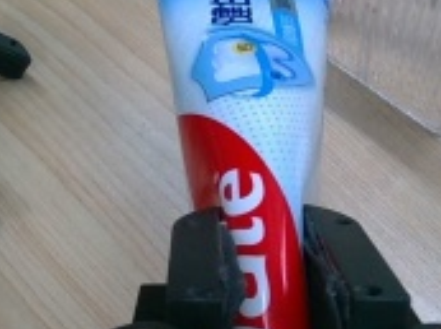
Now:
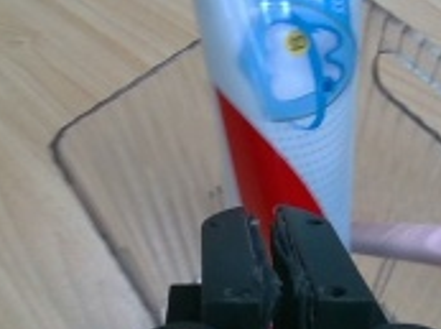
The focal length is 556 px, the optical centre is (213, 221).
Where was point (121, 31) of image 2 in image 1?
out of view
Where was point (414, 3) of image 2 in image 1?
out of view
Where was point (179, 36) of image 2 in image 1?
out of view
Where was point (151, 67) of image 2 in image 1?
out of view
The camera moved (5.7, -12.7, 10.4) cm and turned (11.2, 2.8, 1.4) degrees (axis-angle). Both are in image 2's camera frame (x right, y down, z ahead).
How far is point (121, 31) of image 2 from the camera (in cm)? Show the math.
Match in image 1: out of view, so can't triangulate
Estimated depth ~ 32.7 cm
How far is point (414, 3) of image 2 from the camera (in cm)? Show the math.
Match in image 1: out of view, so can't triangulate
Estimated depth ~ 31.4 cm
